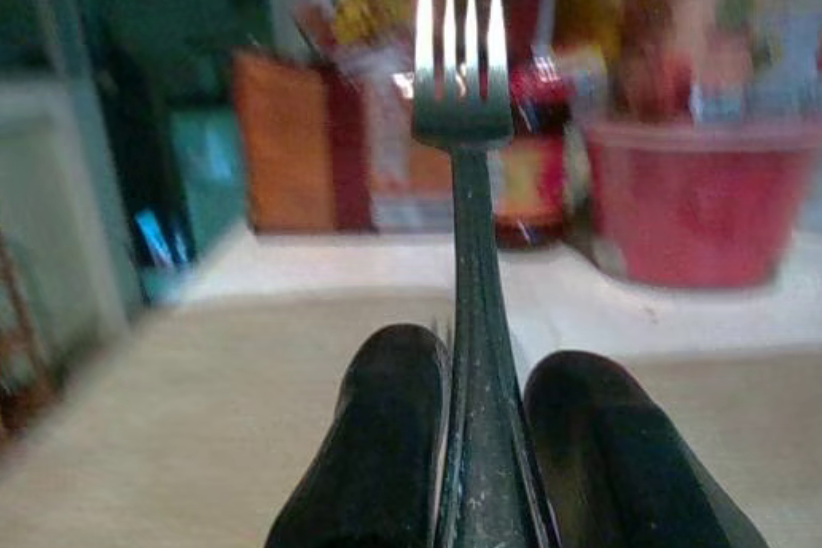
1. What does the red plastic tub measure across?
100 mm
